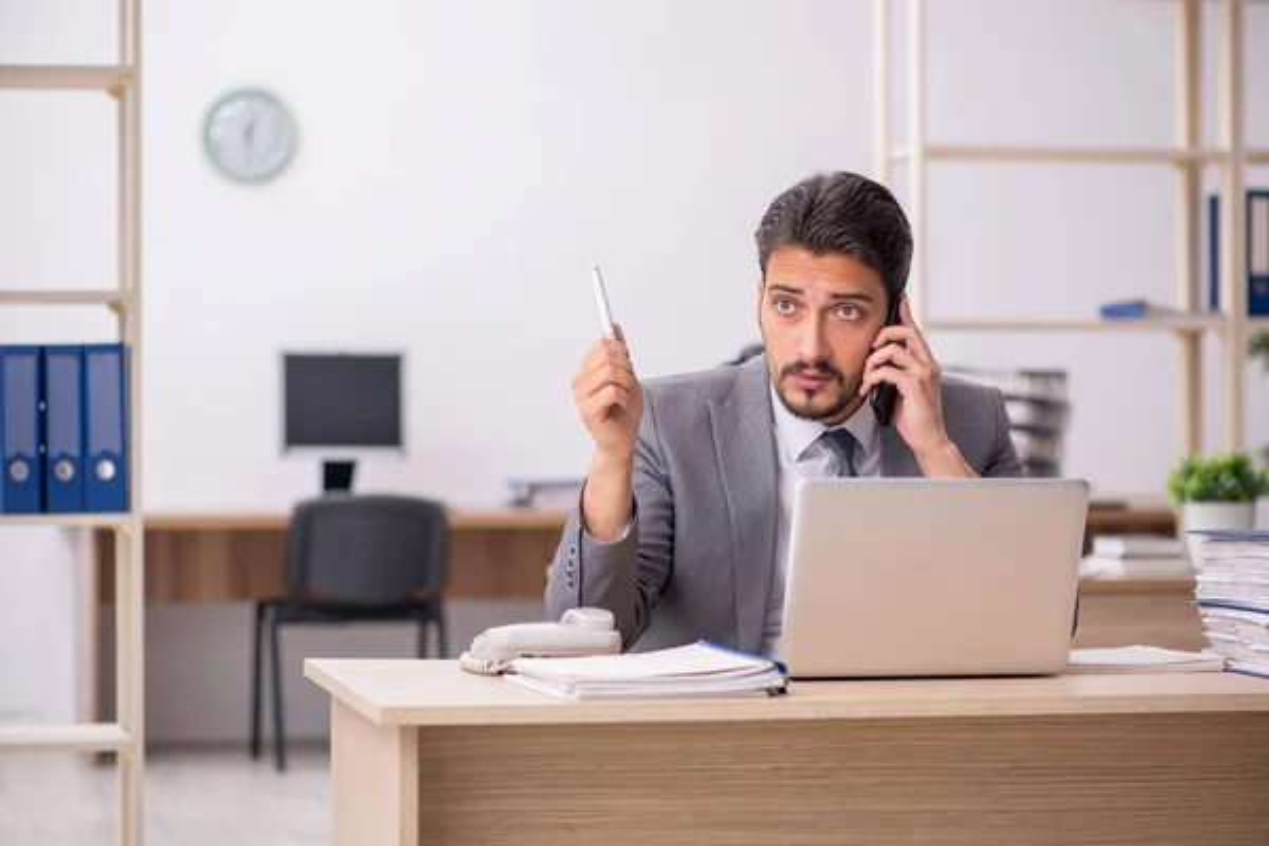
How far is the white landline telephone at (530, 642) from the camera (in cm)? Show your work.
Opposite edges: (458, 659), (619, 632)
Actual size parallel to the image plane ≈ 17.0 cm
Apparent size = √((619 - 458)² + (659 - 632)²) = 163 px
Focal length ≈ 1870 px
Distance from the camera = focal length · actual size / apparent size = 1870 · 17.0 / 163 = 195.0 cm
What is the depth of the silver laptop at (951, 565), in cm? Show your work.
Opposite edges: (785, 581), (1079, 581)
Actual size parallel to the image plane ≈ 29.9 cm
Apparent size = 1079 - 785 = 294 px
Distance from the camera = focal length · actual size / apparent size = 1870 · 29.9 / 294 = 190.2 cm
